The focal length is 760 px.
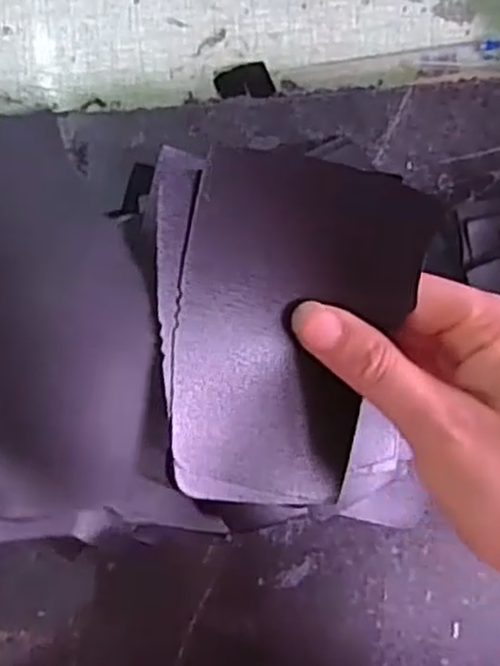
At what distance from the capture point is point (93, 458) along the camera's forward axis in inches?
9.20

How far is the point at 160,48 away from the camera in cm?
37.5

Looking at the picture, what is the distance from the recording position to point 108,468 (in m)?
0.236

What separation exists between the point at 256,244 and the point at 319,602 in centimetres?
20.0

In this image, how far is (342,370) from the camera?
24.0 centimetres

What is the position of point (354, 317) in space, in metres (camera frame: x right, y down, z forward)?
(0.033, -0.005, 0.240)

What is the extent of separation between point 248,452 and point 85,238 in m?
0.085

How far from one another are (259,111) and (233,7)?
0.067m

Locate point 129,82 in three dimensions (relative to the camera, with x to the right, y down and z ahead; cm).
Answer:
(-6.0, -12.5, 37.2)

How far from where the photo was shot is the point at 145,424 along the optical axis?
0.771ft

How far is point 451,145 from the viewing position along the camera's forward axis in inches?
14.51

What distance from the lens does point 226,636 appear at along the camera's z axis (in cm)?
34.7

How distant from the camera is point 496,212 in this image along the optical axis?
0.351m

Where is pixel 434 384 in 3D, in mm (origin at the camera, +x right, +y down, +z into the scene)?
(56, 15, 231)

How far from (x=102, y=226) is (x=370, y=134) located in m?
0.188

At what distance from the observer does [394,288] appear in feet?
0.779
